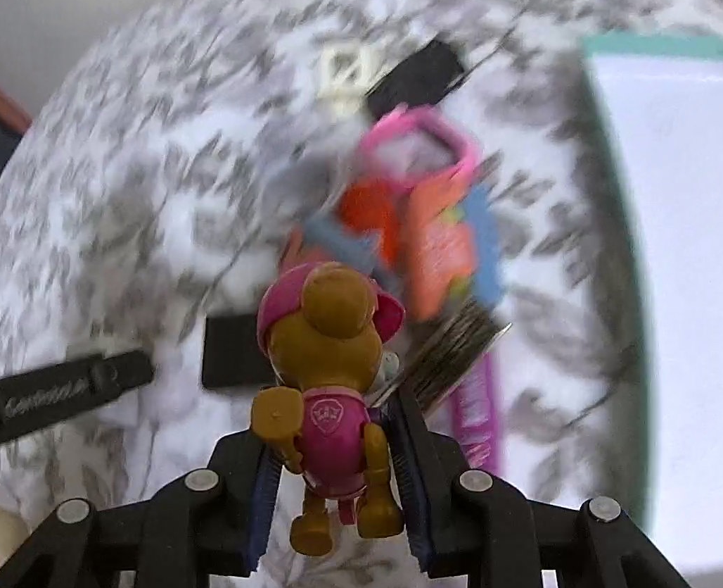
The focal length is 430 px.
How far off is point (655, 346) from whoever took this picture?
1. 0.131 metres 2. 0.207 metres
1. 0.131 metres

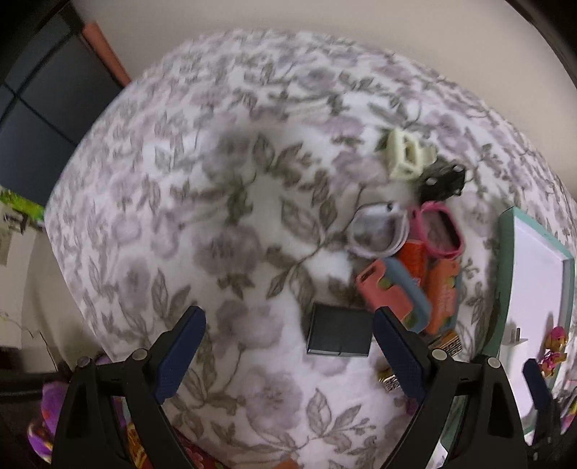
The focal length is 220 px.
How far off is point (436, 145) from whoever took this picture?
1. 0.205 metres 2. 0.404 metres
1. 0.205 metres

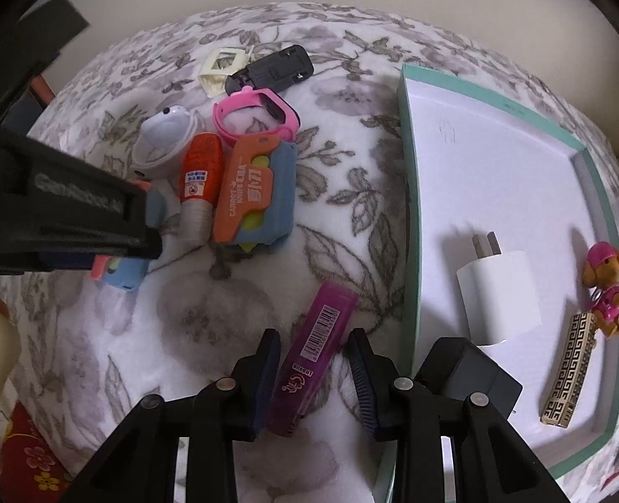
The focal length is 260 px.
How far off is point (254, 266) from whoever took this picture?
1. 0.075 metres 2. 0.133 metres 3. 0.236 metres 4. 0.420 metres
2. 0.133 metres

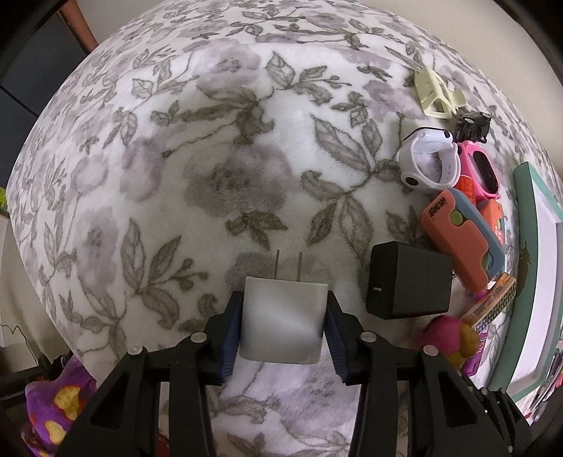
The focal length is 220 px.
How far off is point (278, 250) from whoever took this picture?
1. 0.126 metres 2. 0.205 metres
1. 0.126 metres

